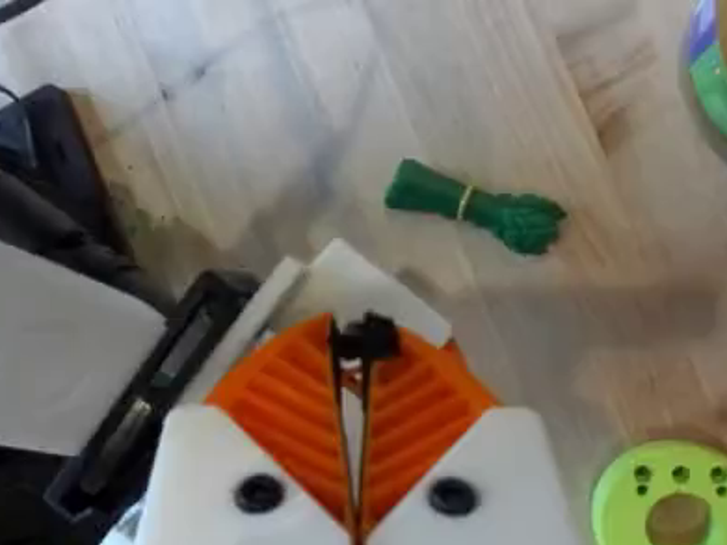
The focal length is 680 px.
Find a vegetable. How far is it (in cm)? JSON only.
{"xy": [473, 201], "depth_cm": 38.7}
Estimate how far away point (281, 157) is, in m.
0.433
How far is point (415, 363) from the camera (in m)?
0.167
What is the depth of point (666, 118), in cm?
39.2
